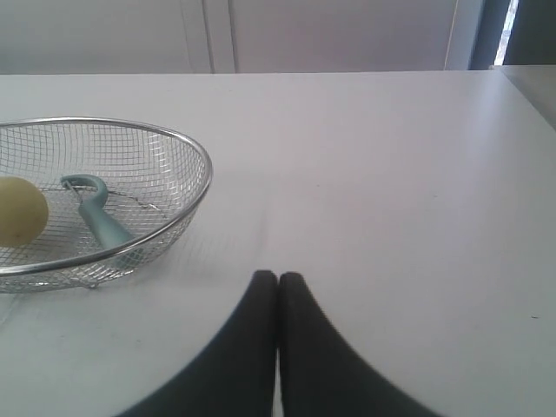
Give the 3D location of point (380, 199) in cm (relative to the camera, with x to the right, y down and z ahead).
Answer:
(10.1, 1.0, 41.7)

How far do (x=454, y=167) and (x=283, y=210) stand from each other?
190 millimetres

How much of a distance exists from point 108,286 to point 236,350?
0.986ft

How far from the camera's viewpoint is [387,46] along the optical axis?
33.94 inches

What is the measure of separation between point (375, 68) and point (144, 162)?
1.973ft

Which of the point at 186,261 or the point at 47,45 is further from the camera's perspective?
the point at 47,45

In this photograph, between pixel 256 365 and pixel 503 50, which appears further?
pixel 503 50

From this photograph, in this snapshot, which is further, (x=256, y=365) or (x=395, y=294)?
(x=395, y=294)

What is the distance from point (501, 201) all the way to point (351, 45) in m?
0.559

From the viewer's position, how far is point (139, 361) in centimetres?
29.0

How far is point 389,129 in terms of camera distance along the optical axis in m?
0.531

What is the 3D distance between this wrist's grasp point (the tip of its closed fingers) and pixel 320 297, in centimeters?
21.2

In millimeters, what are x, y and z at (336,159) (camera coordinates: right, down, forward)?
(67, -33, 482)

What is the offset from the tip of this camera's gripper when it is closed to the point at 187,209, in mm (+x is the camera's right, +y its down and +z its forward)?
(-66, -17, 196)

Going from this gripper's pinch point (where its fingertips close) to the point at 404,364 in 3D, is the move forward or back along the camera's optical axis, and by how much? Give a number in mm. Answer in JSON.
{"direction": "forward", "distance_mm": 156}

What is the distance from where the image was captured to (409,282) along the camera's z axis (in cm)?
33.1

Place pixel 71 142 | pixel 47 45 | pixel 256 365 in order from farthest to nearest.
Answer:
pixel 47 45
pixel 71 142
pixel 256 365

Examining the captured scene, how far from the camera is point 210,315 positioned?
0.317 metres

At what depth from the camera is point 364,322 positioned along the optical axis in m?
0.303

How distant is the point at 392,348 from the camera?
0.935 feet

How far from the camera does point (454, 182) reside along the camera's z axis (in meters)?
0.432

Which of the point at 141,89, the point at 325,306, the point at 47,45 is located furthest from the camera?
the point at 47,45

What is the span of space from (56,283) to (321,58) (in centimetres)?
71.6

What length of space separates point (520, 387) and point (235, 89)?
1.771 feet

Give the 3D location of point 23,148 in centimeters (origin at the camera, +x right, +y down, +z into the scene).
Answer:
(-27.1, -4.3, 46.0)

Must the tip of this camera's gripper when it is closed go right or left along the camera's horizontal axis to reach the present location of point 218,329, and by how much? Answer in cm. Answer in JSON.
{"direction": "left", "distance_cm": 4.1}

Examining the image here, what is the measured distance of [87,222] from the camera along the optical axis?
38.1 cm
